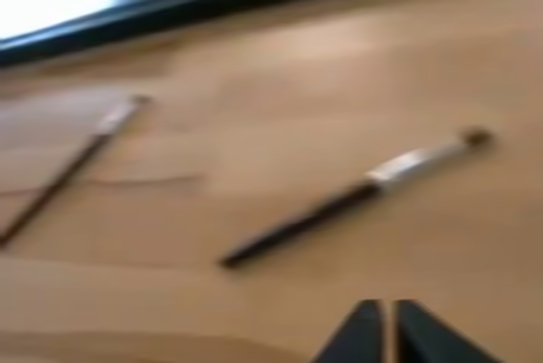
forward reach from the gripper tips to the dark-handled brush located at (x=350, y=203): 11.8 cm
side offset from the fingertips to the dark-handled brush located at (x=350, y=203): left 0.9 cm
